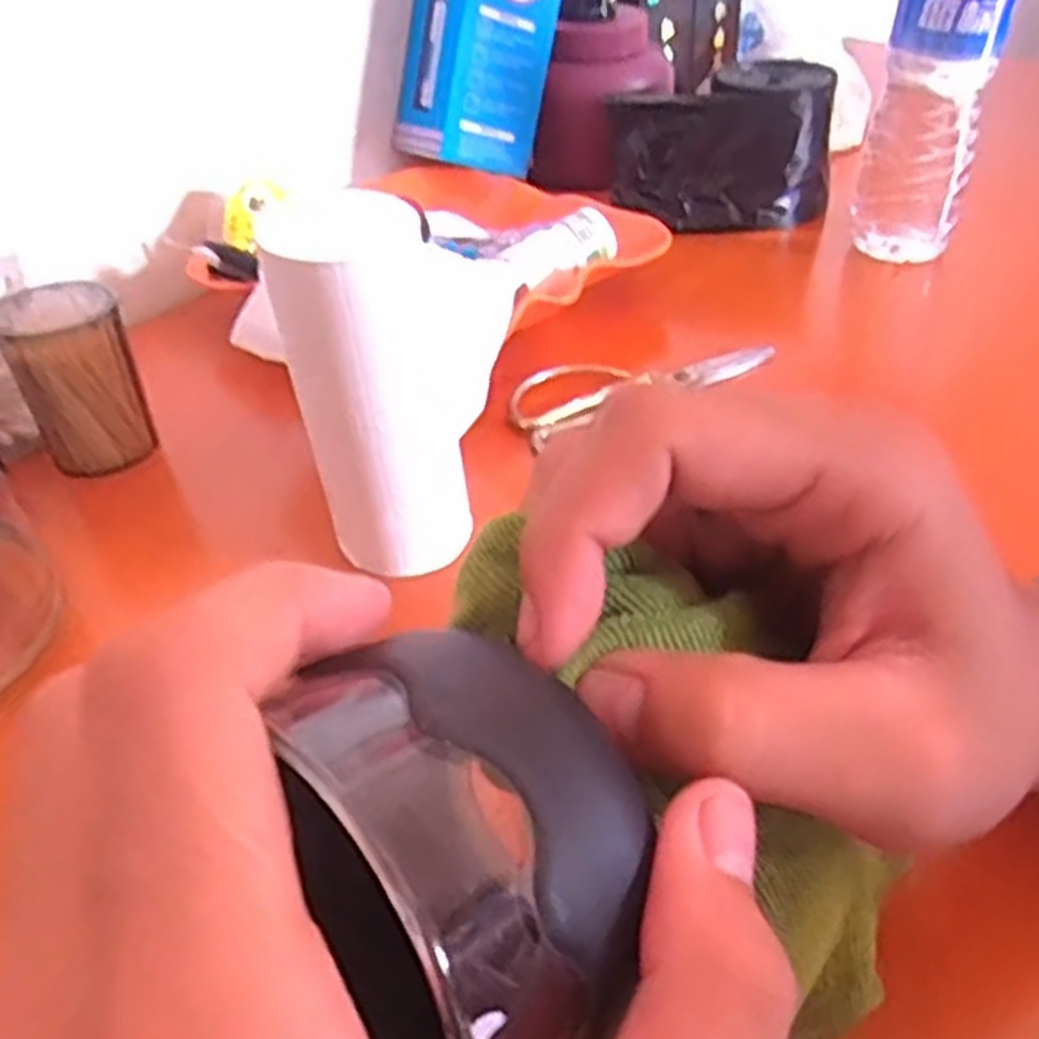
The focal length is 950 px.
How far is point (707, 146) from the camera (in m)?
0.599
